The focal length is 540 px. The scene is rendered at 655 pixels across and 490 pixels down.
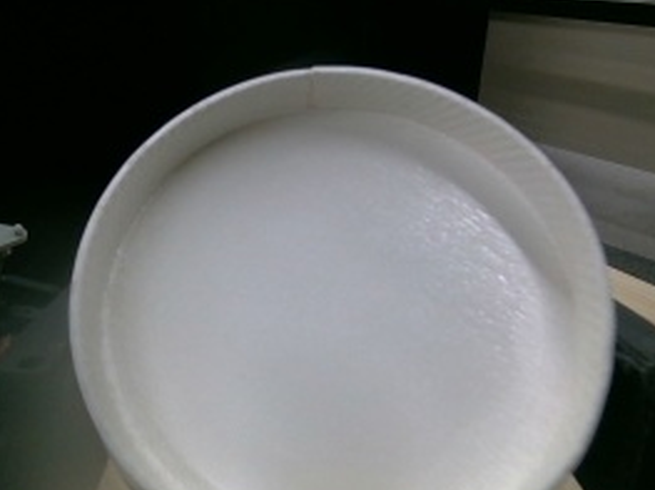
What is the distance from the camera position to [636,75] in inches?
57.52

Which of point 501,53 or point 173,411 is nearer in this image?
point 173,411

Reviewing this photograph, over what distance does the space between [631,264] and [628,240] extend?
10.1 centimetres

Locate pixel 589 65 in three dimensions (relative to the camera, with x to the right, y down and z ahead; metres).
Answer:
(0.695, -0.480, 1.533)

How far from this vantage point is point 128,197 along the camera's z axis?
0.079m

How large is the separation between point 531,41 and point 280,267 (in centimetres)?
173.4

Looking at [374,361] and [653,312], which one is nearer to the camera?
[374,361]

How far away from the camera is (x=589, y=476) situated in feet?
0.271

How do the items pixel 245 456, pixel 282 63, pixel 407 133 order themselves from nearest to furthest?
pixel 245 456 < pixel 407 133 < pixel 282 63

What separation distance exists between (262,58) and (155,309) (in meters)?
1.101

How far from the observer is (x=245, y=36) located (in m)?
1.057

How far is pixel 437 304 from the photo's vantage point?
3.10 inches

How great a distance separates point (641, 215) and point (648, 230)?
49 mm

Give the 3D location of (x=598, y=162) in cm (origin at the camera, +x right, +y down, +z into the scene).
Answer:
(82.0, -24.9, 173.7)

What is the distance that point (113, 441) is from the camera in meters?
0.061

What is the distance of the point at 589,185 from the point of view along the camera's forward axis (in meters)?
1.785

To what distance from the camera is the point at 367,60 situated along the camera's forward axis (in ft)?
4.247

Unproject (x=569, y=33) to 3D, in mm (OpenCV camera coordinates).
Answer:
(641, -566, 1528)

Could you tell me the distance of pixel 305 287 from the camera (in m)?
0.079

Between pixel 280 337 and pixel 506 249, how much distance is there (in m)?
0.036

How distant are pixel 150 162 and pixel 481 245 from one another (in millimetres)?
51

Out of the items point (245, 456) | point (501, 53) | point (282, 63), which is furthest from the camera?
point (501, 53)
